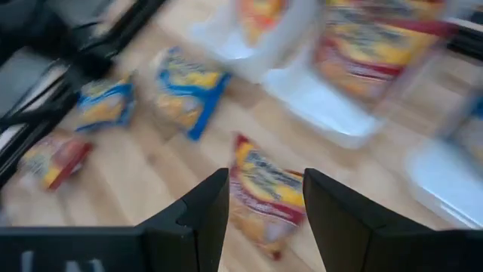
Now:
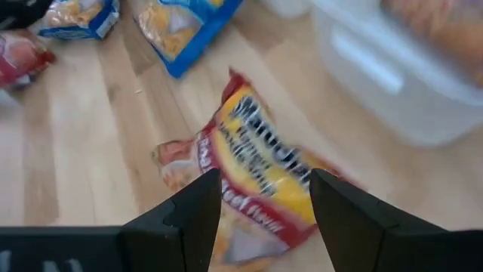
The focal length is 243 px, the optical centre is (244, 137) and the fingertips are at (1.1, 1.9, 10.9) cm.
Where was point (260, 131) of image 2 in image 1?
[265, 168]
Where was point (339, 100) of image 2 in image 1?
[305, 134]
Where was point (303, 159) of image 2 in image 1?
[294, 176]
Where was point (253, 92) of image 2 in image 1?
[253, 145]
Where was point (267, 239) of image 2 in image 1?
[284, 223]
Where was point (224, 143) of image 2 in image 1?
[246, 178]
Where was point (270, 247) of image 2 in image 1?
[287, 227]
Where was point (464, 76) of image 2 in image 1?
[367, 110]
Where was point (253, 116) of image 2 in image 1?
[258, 160]
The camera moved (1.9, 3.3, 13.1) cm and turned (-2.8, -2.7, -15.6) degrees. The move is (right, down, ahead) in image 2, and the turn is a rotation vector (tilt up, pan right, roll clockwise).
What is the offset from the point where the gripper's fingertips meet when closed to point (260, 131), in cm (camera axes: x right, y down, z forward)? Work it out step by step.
Same point in image 1: (265, 168)
Lens distortion: small
Without the rotation = (265, 168) rotated by (2.8, 2.7, 15.6) degrees = (269, 162)
Disparity in y = 162 - 131 = 31 px
Pixels from centre = 162 - 137 = 25 px
Depth = (focal length · move down - pixels from centre · move ahead) / disparity = (243 · 3.3 - 25 · 13.1) / 31 = (801.9 - 327.5) / 31 = 474.4 / 31 = 15.3 cm
Right of the camera = (x - centre x) · depth / focal length = (260 - 244) · 15.3 / 243 = 1.0 cm
Down from the camera = (y - centre y) · depth / focal length = (131 - 137) · 15.3 / 243 = -0.4 cm
Offset = (right, down, depth) - fingertips = (1.0, -0.4, 15.3) - (1.1, 1.9, 10.9) = (-0.1, -2.3, 4.4) cm
If I closed now, would that point be between the fingertips? no
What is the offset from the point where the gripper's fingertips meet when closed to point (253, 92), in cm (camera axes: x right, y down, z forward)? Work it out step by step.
Same point in image 1: (253, 145)
Lens distortion: small
Without the rotation = (253, 145) rotated by (2.8, 2.7, 15.6) degrees = (263, 137)
Disparity in y = 137 - 92 = 45 px
Pixels from centre = 137 - 137 = 0 px
Depth = (focal length · move down - pixels from centre · move ahead) / disparity = (243 · 3.3 - 0 · 13.1) / 45 = (801.9 - 0) / 45 = 801.9 / 45 = 17.8 cm
Right of the camera = (x - centre x) · depth / focal length = (253 - 244) · 17.8 / 243 = 0.7 cm
Down from the camera = (y - centre y) · depth / focal length = (92 - 137) · 17.8 / 243 = -3.3 cm
Offset = (right, down, depth) - fingertips = (0.7, -3.3, 17.8) - (1.1, 1.9, 10.9) = (-0.4, -5.2, 6.9) cm
If I closed now, would that point be between the fingertips? no
